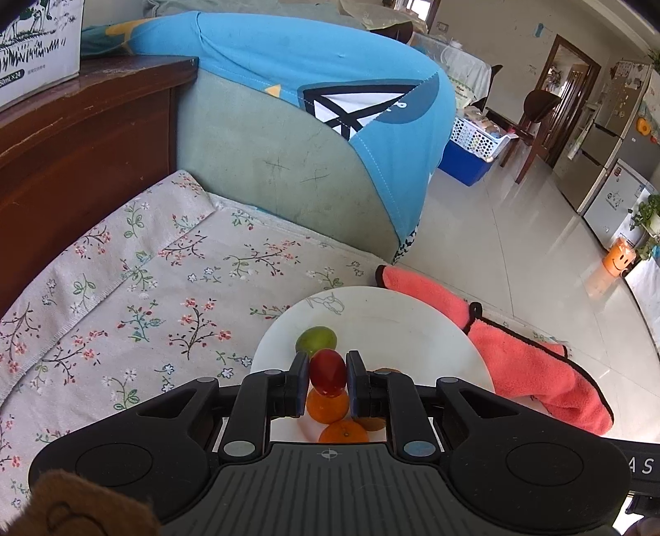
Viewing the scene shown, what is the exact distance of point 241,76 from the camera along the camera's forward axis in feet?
0.879

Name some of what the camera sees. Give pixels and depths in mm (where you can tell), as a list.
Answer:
- dark wooden cabinet [83, 136]
- blue shirt [314, 70]: 249 mm
- white plate [396, 318]: 285 mm
- small red fruit [327, 371]: 139 mm
- coral pink towel [528, 363]: 252 mm
- milk carton box [37, 45]

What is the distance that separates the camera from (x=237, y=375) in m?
0.221

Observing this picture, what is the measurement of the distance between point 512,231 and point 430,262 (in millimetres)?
724

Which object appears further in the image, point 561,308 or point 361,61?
point 561,308

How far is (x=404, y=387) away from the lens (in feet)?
0.305

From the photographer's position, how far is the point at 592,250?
172.6cm

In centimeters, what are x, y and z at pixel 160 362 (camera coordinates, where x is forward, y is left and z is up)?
(20.8, 13.2, -6.0)

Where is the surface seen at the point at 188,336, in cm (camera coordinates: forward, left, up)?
(23.1, 11.6, -4.2)

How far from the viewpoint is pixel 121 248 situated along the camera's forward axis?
25.3cm

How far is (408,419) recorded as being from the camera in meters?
0.073

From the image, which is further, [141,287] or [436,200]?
[436,200]

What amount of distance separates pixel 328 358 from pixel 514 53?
4.998 meters

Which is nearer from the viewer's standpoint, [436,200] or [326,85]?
[326,85]

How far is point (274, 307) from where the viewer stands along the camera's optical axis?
27.9 centimetres

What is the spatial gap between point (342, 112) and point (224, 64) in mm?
148

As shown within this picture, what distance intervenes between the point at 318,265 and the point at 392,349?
4.90 inches

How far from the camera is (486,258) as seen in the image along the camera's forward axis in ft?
3.549
